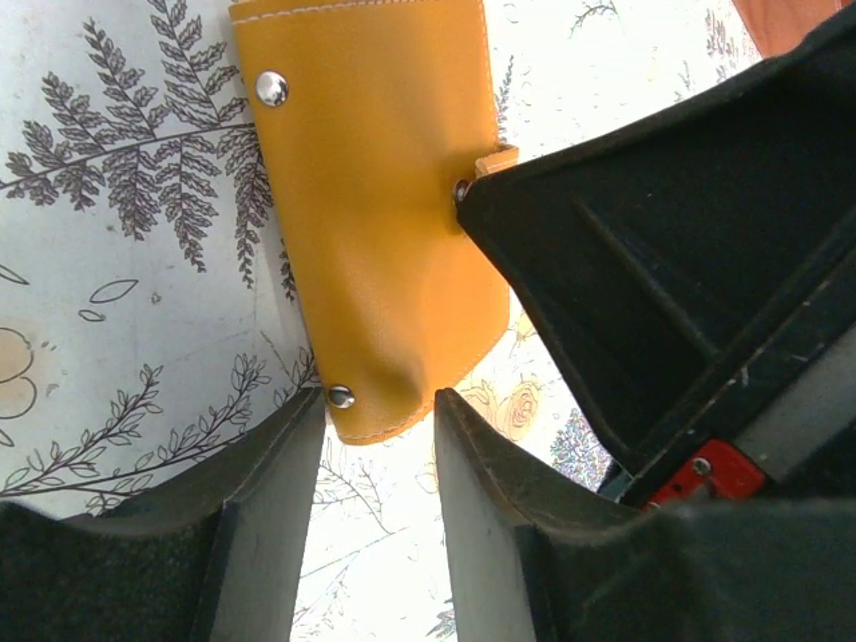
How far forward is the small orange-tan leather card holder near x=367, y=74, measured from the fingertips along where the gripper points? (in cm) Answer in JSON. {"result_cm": 3.7}
